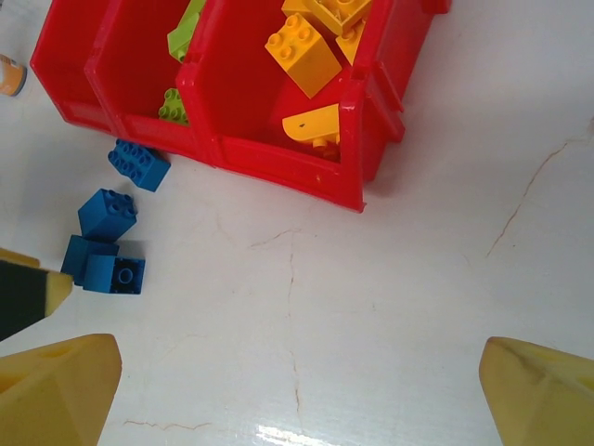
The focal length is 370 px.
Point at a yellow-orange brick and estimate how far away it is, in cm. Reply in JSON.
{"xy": [298, 46], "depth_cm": 23.7}
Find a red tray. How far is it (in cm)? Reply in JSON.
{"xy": [238, 95], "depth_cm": 25.3}
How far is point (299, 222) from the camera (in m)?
0.260
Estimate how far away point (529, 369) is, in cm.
7.6
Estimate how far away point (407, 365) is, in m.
0.207
